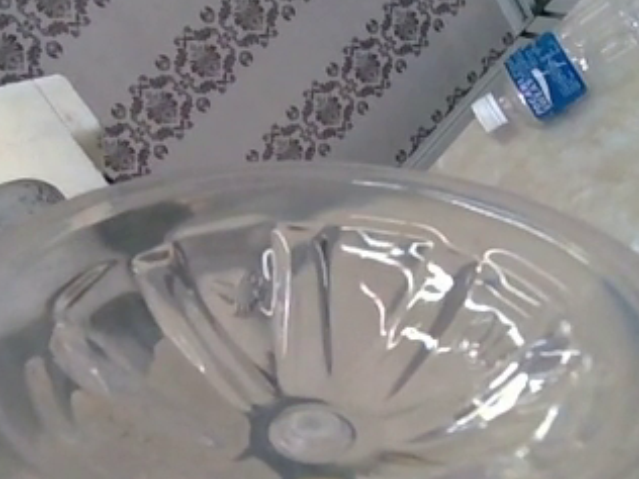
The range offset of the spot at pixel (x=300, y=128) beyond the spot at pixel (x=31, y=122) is seventy-one centimetres.
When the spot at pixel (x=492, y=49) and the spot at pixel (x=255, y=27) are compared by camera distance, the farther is the spot at pixel (x=492, y=49).
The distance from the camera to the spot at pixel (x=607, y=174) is sixty-five centimetres.
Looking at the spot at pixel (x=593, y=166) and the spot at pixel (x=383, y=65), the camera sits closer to the spot at pixel (x=593, y=166).
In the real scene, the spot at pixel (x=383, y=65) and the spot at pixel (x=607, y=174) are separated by twenty-eight centimetres, point to point.
